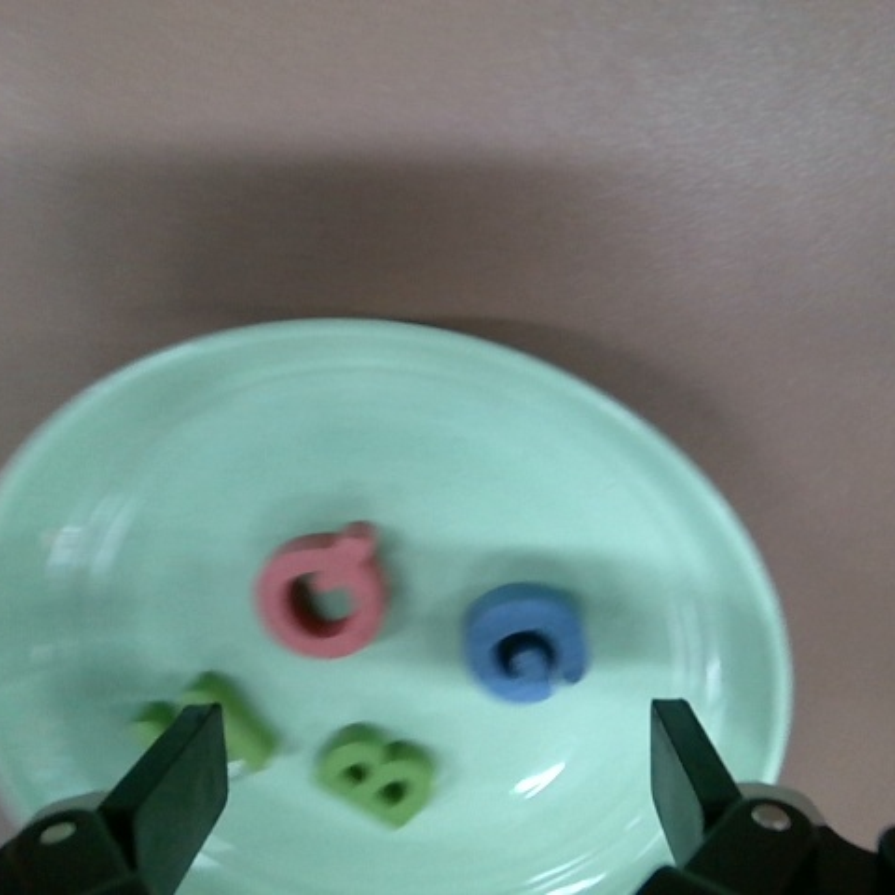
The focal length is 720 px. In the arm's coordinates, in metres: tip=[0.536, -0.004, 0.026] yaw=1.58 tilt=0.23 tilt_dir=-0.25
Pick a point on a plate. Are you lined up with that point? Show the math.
Plate: at (122, 539)
Going straight down, the gripper lands at: (449, 642)
Gap right in the image ≈ -0.081 m
Gap up in the image ≈ 0.031 m
Image right, in the arm's axes = (cos(yaw), sin(yaw)) = (cos(1.58), sin(1.58)) = (-0.009, 1.000)
Image up, in the arm's axes = (-sin(yaw), cos(yaw)) = (-1.000, -0.009)
Move = gap right × image right + gap up × image up = -0.081 × (-0.009, 1.000) + 0.031 × (-1.000, -0.009) = (-0.030, -0.081) m
Target = tip + move = (0.536, -0.004) + (-0.030, -0.081) = (0.506, -0.085) m
Distance to move = √((-0.030)² + (-0.081)²) = 0.086 m
Lined up (within 0.02 m)? 0.086 ≥ 0.02, so no
